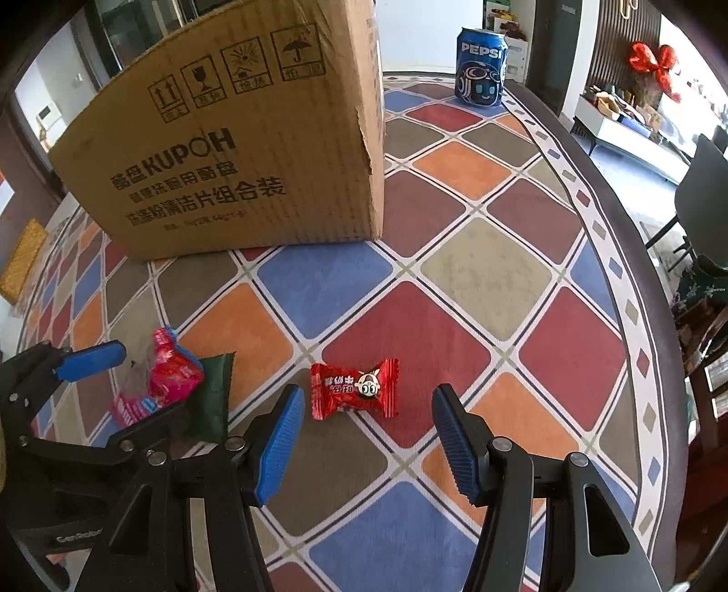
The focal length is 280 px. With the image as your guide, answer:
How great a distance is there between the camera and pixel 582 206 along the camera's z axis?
0.571 feet

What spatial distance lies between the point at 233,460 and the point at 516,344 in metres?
0.14

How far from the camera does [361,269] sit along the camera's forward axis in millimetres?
165

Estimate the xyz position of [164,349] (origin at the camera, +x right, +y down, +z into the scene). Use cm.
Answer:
(-11.2, 2.0, 12.5)

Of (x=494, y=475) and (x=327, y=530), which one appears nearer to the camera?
(x=494, y=475)

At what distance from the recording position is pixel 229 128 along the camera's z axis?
0.09 meters

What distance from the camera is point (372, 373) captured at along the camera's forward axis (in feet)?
0.41

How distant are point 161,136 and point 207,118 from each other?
0.03 m

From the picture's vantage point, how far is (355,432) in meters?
0.12

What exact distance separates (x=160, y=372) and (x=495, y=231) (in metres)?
0.22

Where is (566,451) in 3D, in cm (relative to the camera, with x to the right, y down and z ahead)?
(10.3, 7.1, 10.6)

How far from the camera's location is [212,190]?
4.94 inches

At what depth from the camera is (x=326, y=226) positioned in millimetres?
155

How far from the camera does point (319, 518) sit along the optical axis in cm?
10.7

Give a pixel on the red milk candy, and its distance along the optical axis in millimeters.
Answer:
(355, 389), 120 millimeters

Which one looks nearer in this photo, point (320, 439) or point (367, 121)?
point (367, 121)

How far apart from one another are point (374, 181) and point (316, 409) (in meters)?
0.11
